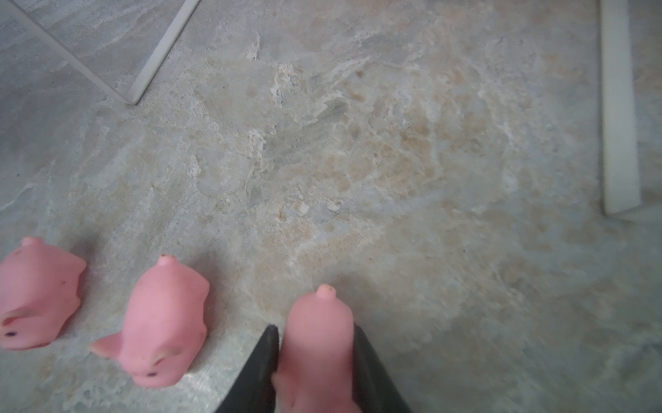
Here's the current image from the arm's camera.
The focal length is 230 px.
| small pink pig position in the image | (319,322) |
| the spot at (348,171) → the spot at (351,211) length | 2.2cm |
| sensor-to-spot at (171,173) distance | 14.5cm |
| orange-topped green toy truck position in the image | orange-topped green toy truck not visible |
